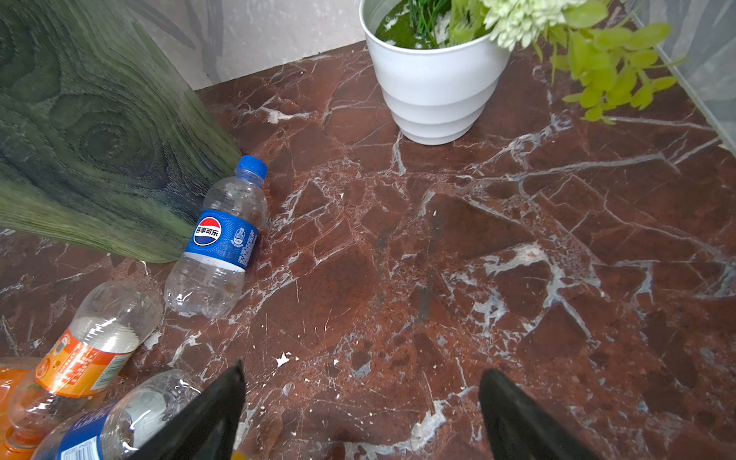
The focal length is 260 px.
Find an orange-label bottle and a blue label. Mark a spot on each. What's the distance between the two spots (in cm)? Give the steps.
Orange-label bottle: pixel (78, 369), depth ≈ 23.0 cm
Blue label: pixel (223, 237), depth ≈ 24.3 cm
Gap in the image plane ≈ 16.5 cm
Depth gap = 24.3 − 23.0 = 1.3 cm
Straight-line distance = √(gap in the image plane² + depth gap²) = √(16.5² + 1.3²) = 16.6 cm
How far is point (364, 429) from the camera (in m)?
0.206
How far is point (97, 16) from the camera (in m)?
0.173
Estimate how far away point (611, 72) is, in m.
0.156
